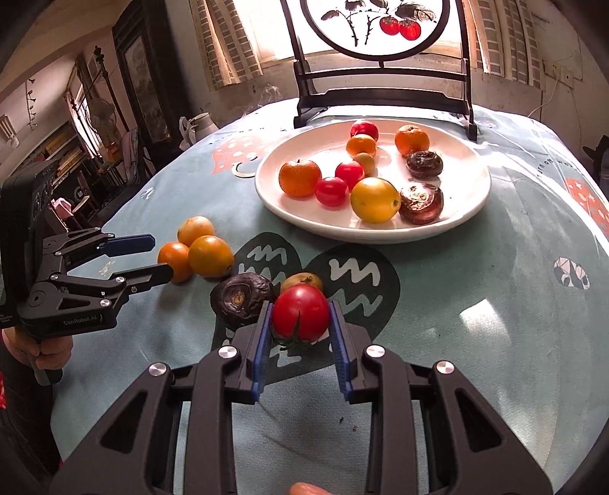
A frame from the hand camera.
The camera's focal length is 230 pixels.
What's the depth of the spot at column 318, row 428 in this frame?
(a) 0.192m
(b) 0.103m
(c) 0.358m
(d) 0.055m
(b) 0.103m
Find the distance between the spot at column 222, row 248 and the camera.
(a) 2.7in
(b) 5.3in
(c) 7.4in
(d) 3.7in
(c) 7.4in
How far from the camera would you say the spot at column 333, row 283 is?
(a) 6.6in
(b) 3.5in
(a) 6.6in
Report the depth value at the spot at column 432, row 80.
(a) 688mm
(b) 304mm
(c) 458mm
(a) 688mm
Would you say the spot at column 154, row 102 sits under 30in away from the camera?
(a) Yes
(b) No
(b) No
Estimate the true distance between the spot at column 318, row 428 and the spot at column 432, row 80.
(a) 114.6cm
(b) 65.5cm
(a) 114.6cm
